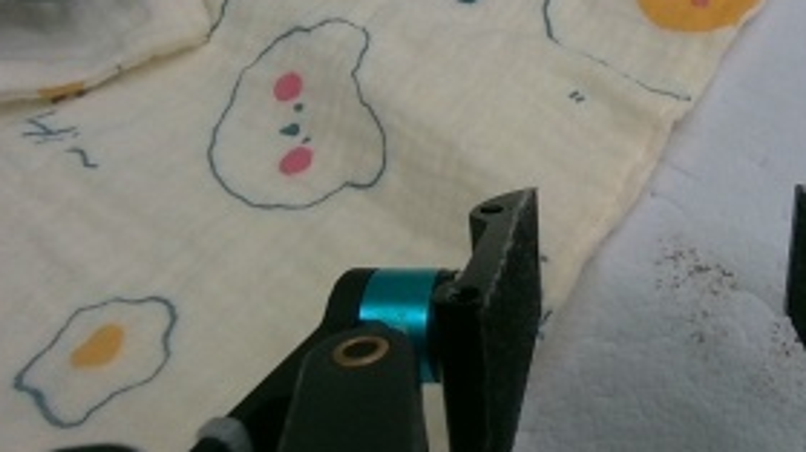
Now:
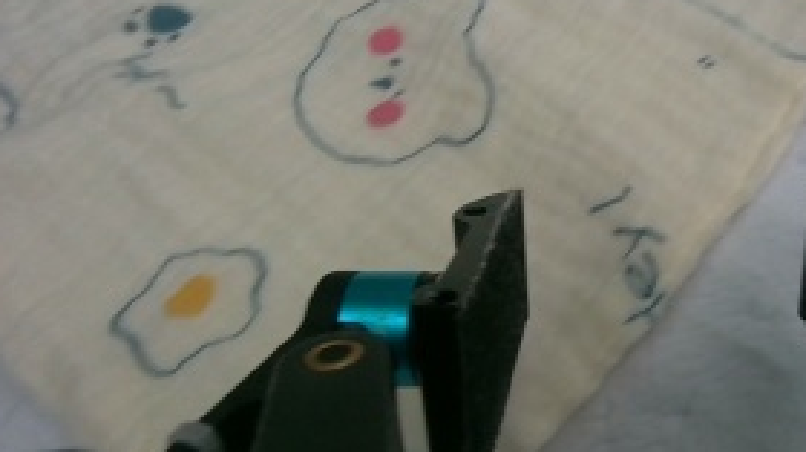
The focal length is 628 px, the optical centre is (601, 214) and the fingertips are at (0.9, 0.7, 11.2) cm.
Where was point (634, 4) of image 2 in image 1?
[511, 44]
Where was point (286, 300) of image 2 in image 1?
[199, 343]
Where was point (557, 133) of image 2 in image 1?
[442, 165]
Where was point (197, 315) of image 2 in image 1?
[105, 364]
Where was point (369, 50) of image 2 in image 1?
[274, 97]
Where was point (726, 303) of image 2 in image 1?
[611, 321]
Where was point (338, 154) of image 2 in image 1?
[250, 201]
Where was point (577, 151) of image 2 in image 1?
[462, 180]
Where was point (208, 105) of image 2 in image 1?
[122, 162]
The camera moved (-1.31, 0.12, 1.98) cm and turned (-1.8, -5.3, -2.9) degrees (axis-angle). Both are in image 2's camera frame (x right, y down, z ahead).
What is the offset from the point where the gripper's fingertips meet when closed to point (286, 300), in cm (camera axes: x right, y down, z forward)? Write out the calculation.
In image 1: (199, 343)
Lens distortion: small, but there's too little parallax to triangulate reliably
Depth by eye ≈ 12.4 cm
Right of the camera = (x - centre x) · depth / focal length = (286 - 601) · 12.4 / 628 = -6.2 cm
Down from the camera = (y - centre y) · depth / focal length = (300 - 214) · 12.4 / 628 = 1.7 cm
From the fingertips = (right, down, depth) - fingertips = (-6.2, 1.7, 12.4) - (0.9, 0.7, 11.2) = (-7.1, 1.0, 1.2) cm
Between the fingers? no
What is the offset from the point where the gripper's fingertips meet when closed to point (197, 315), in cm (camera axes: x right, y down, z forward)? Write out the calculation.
In image 1: (105, 364)
Lens distortion: small
Corrected for the turn = (105, 364) rotated by (1.8, 5.3, 2.9) degrees = (190, 312)
Shift in x = 190 - 197 = -7 px, too small to triangulate
Depth by eye ≈ 12.3 cm
Right of the camera = (x - centre x) · depth / focal length = (197 - 601) · 12.3 / 628 = -7.9 cm
Down from the camera = (y - centre y) · depth / focal length = (315 - 214) · 12.3 / 628 = 2.0 cm
From the fingertips = (right, down, depth) - fingertips = (-7.9, 2.0, 12.3) - (0.9, 0.7, 11.2) = (-8.8, 1.3, 1.1) cm
Between the fingers? no
